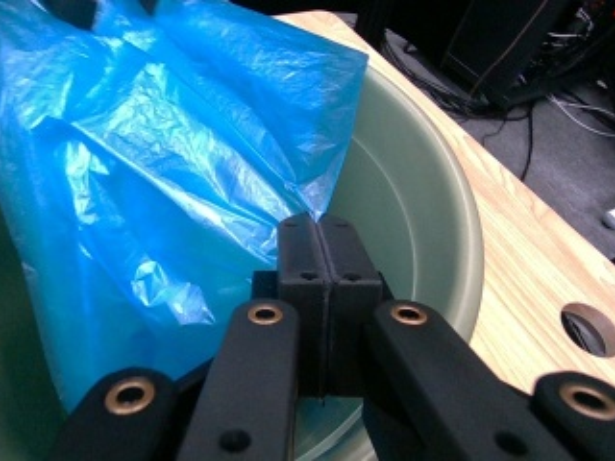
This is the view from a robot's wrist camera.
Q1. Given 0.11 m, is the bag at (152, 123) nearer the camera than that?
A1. no

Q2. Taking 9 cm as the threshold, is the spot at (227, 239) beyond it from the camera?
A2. yes

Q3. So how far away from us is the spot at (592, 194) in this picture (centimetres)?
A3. Approximately 147.9 cm.

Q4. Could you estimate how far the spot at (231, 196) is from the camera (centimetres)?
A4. Maybe 13.1 cm.

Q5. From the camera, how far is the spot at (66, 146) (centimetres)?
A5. The spot at (66, 146) sits about 12.9 cm away.

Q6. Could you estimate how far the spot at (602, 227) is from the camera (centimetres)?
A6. About 138.5 cm from the camera.

